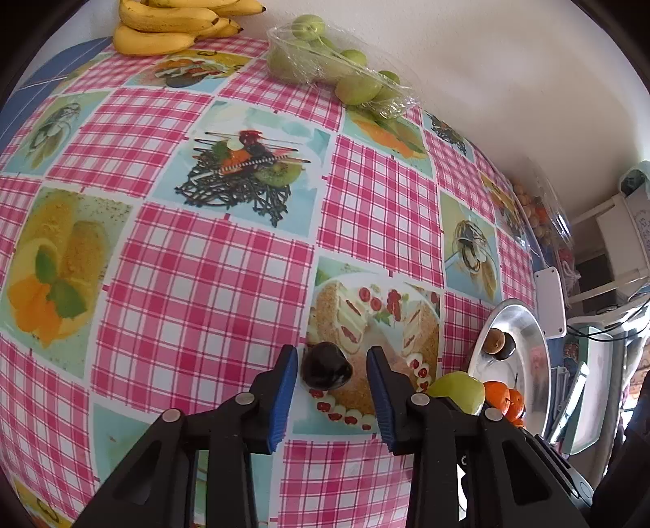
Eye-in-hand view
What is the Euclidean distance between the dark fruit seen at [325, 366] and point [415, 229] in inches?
Around 5.9 in

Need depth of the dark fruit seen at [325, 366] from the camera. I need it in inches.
Around 5.0 in

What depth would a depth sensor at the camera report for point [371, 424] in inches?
Around 5.9 in

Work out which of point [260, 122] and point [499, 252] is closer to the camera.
Point [260, 122]

